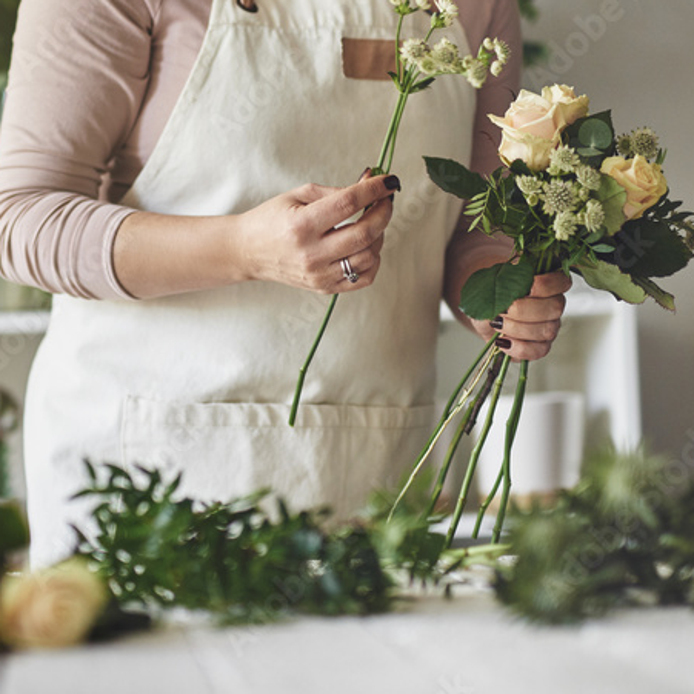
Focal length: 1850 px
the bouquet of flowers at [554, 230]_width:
0.2 m
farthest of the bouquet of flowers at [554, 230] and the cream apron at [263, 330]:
the cream apron
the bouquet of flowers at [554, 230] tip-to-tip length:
0.3 m
